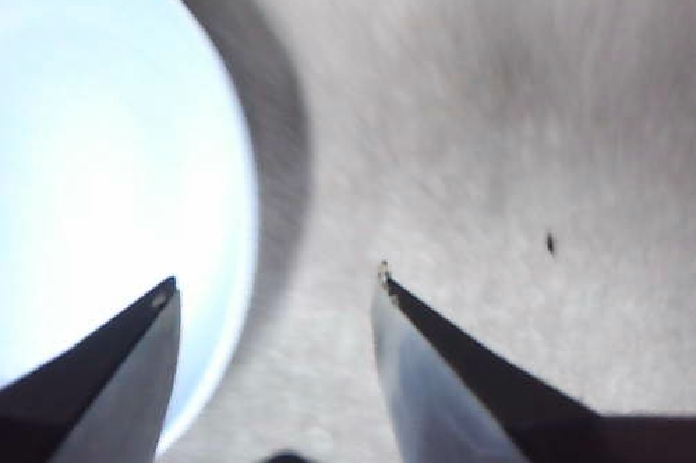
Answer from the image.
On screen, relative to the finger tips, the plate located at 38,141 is higher.
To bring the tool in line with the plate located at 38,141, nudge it left.
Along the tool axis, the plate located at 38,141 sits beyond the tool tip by 0.133 meters.
